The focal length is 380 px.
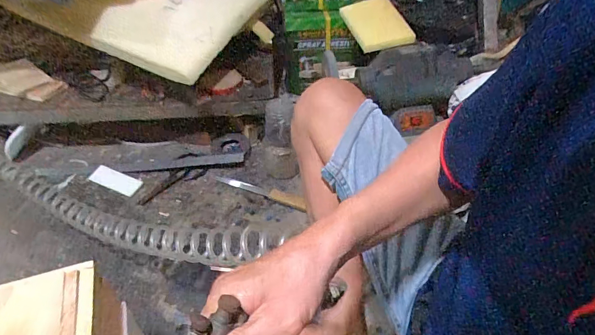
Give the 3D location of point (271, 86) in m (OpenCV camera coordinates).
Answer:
(-0.081, -0.252, 1.181)

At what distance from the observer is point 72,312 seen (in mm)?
407

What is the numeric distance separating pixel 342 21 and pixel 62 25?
28.34 inches

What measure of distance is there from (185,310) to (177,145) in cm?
51.8

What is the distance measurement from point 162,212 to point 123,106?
29.0cm

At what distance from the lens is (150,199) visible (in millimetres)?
957

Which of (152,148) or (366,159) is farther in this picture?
(152,148)

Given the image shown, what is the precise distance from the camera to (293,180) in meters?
1.000

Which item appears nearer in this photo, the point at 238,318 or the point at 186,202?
the point at 238,318

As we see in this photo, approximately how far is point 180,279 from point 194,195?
0.779ft

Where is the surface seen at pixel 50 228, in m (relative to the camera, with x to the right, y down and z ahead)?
(-0.565, 0.140, 0.867)

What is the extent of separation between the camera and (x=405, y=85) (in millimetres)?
957

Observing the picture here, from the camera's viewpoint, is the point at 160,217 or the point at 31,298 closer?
the point at 31,298

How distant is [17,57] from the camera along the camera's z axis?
1.062m

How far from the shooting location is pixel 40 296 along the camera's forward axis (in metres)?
0.416

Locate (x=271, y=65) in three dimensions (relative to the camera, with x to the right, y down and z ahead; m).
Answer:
(-0.078, -0.312, 1.160)

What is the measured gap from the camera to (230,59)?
41.53 inches

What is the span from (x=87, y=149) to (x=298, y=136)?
82.0 cm

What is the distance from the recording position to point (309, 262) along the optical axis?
27.3 cm

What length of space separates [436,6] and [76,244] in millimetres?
1198

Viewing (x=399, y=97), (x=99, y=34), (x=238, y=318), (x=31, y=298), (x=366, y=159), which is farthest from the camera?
(x=399, y=97)

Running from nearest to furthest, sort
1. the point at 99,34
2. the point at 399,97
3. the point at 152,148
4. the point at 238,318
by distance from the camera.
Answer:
the point at 238,318
the point at 99,34
the point at 399,97
the point at 152,148

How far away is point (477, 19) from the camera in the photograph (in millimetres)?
1213
